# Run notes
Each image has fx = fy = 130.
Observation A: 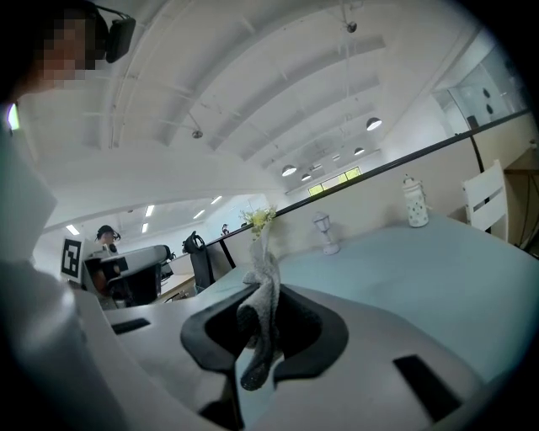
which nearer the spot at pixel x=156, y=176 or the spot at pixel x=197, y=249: The spot at pixel x=197, y=249
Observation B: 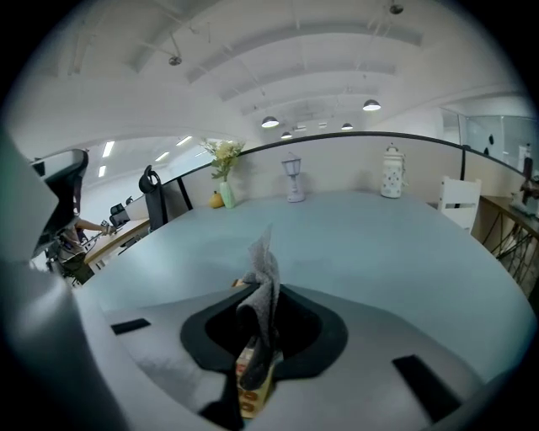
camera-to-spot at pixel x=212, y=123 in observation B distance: 2.94 m
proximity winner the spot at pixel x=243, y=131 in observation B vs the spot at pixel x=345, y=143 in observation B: The spot at pixel x=345, y=143 in observation B
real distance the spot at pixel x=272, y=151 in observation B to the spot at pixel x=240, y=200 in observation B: 0.31 m
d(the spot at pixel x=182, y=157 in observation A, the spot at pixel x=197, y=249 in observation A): 2.89 m
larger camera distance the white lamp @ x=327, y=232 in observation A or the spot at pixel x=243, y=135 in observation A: The spot at pixel x=243, y=135 in observation A
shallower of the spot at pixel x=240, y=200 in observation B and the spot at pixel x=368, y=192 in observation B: The spot at pixel x=368, y=192 in observation B
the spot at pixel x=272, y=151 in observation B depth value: 0.55 m
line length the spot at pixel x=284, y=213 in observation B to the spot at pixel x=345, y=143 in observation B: 0.40 m
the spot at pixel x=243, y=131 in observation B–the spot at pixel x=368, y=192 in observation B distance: 5.11 m
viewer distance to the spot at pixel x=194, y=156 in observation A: 2.87 m
